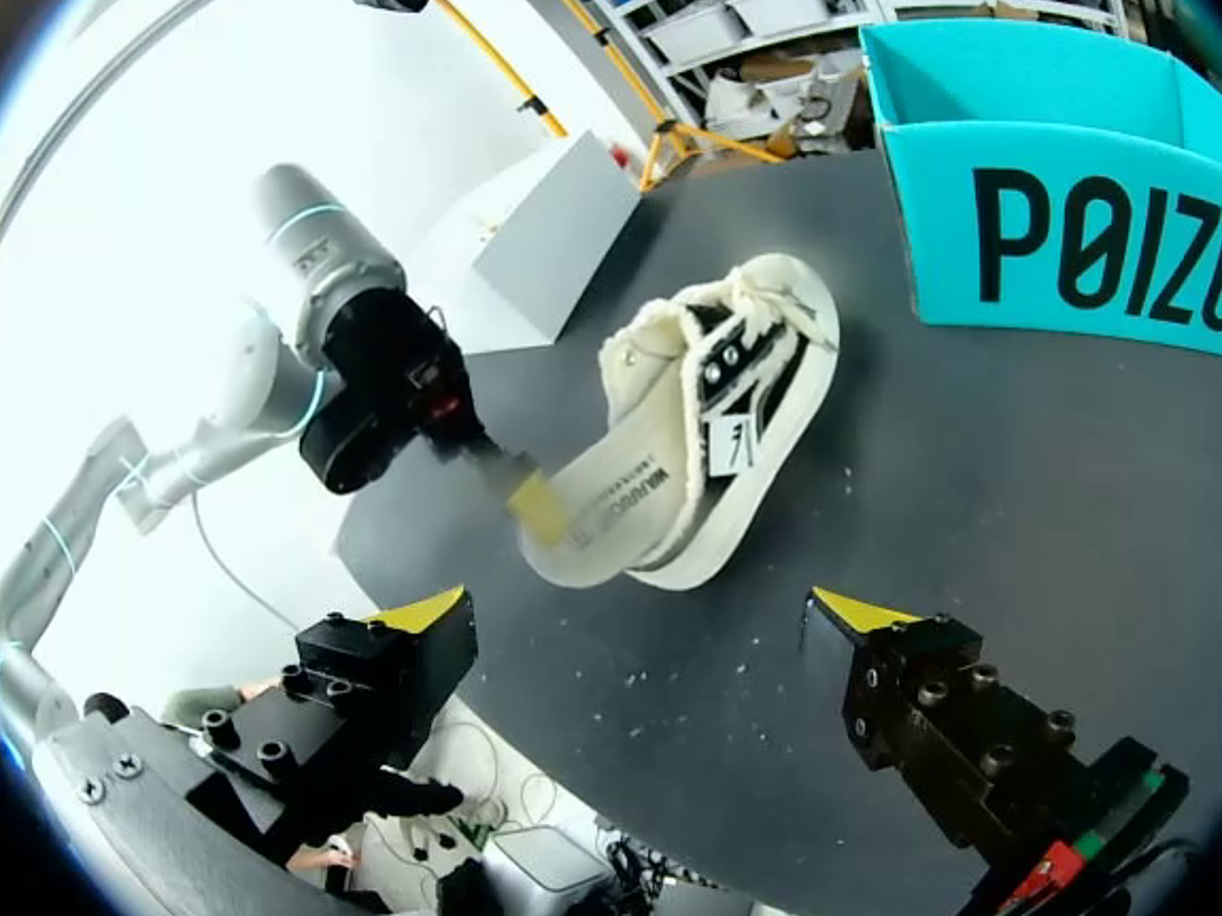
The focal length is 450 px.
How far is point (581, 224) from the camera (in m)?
0.527
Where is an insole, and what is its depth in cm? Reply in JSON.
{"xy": [623, 489], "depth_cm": 25.3}
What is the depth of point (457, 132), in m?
1.420
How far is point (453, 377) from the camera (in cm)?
22.3
